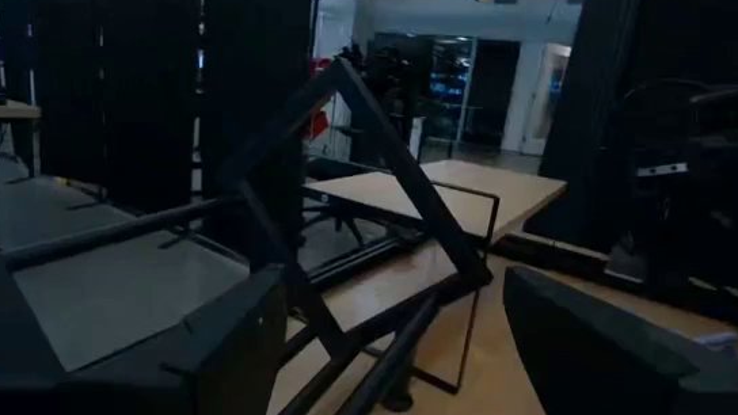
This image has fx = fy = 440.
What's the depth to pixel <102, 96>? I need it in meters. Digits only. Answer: 2.59
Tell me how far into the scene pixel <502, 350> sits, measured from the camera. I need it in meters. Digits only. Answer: 0.42
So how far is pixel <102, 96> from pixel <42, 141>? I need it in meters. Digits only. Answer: 0.80
